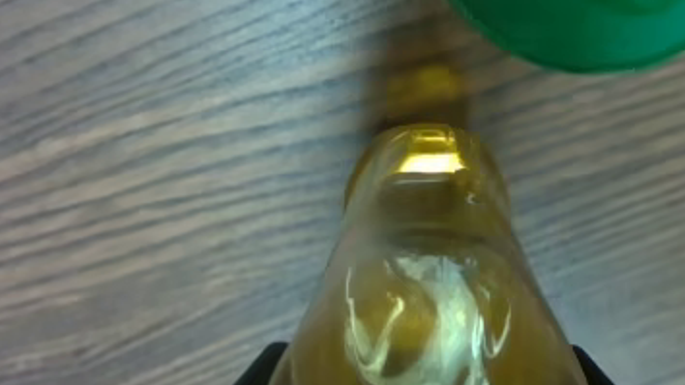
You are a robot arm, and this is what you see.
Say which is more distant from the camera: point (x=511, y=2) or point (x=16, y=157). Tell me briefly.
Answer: Probably point (x=16, y=157).
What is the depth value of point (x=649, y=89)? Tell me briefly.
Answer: Maybe 19.2 cm.
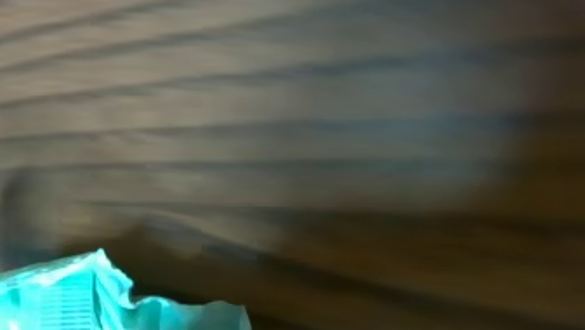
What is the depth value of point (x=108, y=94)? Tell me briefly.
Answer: Maybe 9.9 cm.
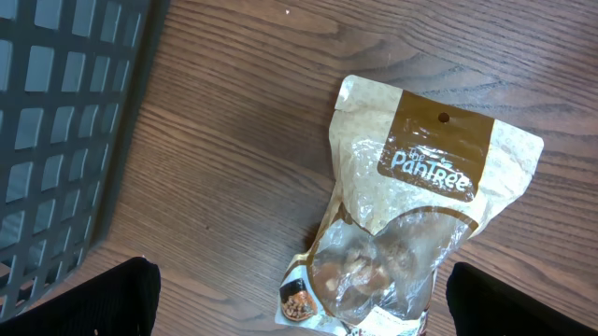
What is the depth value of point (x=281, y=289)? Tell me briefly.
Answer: Maybe 25.8 cm.
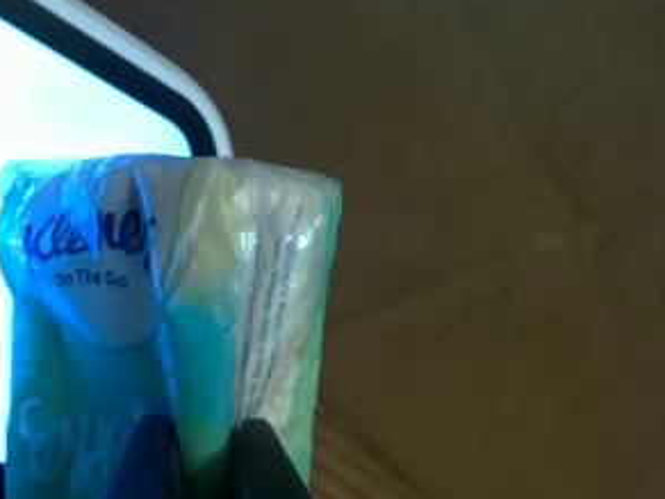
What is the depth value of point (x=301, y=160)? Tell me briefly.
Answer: Maybe 22.4 cm.
